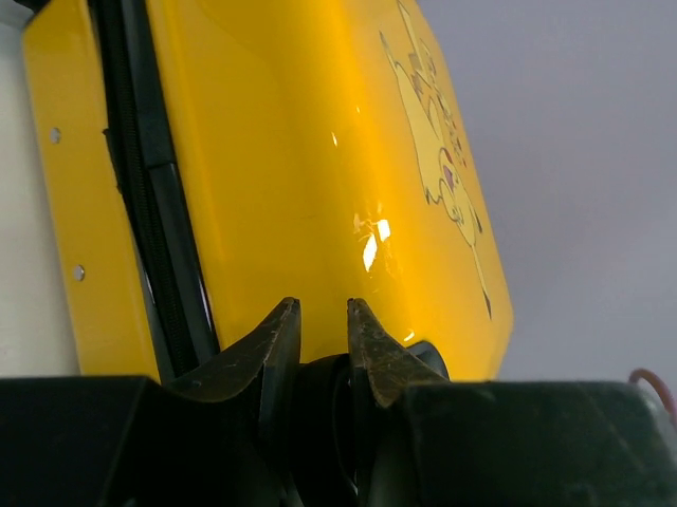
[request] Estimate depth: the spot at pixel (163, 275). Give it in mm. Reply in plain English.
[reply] The spot at pixel (163, 275) is at a depth of 181 millimetres.
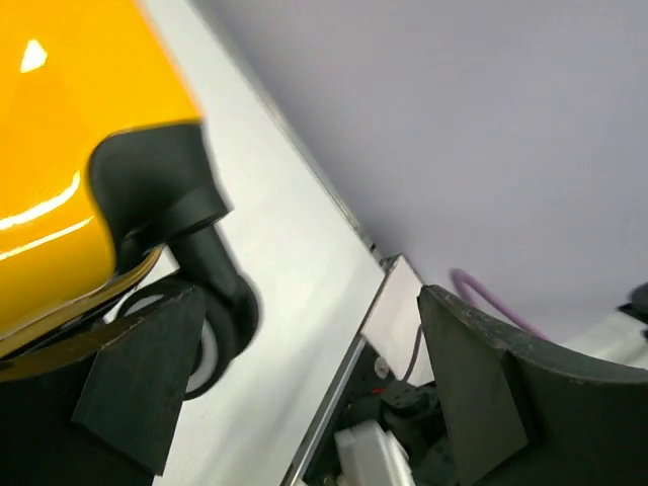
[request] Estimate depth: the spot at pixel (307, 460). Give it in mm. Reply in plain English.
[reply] The spot at pixel (307, 460) is at a depth of 419 millimetres.
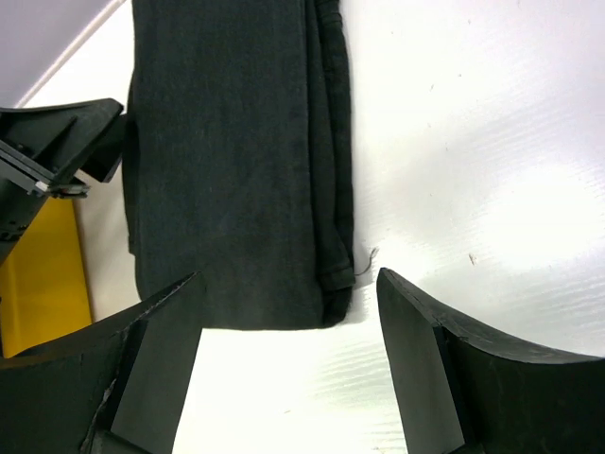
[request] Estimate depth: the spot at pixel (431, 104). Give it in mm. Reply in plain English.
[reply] The spot at pixel (431, 104) is at a depth of 264 millimetres.
